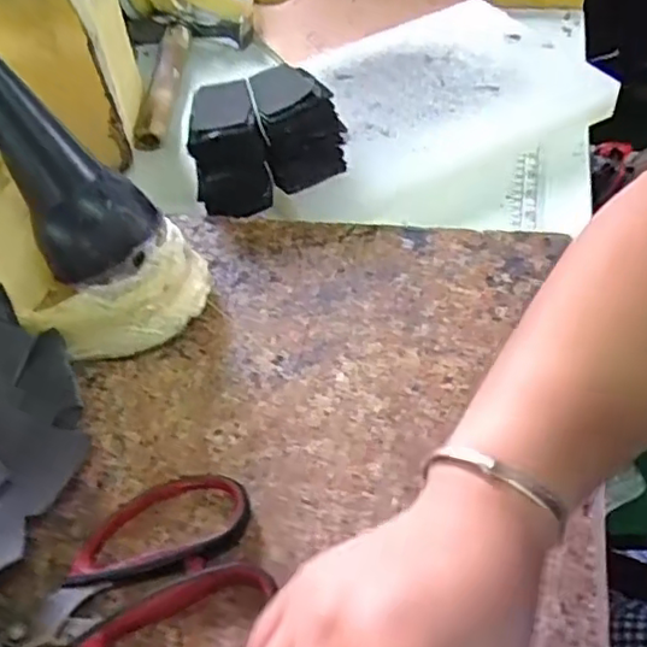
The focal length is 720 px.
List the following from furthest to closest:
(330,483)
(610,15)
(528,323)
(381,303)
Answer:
(610,15)
(381,303)
(330,483)
(528,323)

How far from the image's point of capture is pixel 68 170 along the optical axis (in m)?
0.396

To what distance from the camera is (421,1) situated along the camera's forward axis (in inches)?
29.26

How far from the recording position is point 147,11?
2.398 feet

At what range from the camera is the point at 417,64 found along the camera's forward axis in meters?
0.640

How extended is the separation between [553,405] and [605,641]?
0.118 m

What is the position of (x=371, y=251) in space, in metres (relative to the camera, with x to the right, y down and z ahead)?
(0.033, -0.049, 0.490)

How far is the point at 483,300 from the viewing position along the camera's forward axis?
0.451m

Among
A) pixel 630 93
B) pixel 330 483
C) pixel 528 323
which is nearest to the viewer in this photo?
pixel 528 323

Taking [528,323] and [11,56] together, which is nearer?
[528,323]

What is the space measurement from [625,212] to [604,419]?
0.114 meters

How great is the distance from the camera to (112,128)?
1.911 ft

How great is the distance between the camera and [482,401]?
29.3 cm

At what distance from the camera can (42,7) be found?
51.9cm

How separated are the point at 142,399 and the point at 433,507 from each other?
0.709ft

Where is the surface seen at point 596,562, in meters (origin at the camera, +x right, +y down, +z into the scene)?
(0.130, 0.113, 0.337)

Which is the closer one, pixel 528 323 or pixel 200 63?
pixel 528 323

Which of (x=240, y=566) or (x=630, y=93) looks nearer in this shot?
(x=240, y=566)

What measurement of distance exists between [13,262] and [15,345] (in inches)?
1.87

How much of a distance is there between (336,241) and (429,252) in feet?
0.211

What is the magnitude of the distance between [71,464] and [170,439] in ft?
0.180

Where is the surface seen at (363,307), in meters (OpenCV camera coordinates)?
(0.025, -0.010, 0.456)

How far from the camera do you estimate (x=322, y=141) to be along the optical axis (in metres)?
0.513
